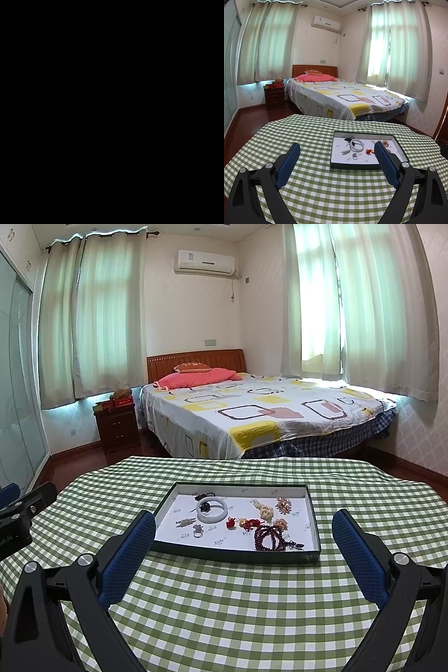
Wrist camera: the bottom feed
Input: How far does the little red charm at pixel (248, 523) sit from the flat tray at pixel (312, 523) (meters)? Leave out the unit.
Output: 0.129
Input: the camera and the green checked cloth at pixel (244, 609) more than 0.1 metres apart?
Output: yes
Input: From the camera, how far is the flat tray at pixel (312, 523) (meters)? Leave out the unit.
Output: 0.402
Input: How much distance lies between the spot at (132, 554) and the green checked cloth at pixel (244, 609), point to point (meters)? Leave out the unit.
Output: 0.272
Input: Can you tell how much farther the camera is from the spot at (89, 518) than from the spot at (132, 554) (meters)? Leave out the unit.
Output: 0.398
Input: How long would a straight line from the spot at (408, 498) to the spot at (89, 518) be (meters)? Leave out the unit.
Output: 0.839
